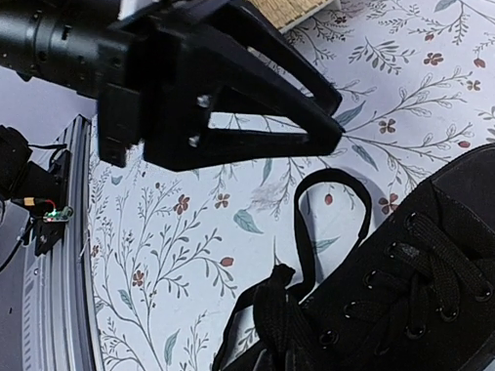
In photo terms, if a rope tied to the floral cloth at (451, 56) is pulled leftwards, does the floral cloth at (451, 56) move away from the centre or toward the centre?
toward the centre
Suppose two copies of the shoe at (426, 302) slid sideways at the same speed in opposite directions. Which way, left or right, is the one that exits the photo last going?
left
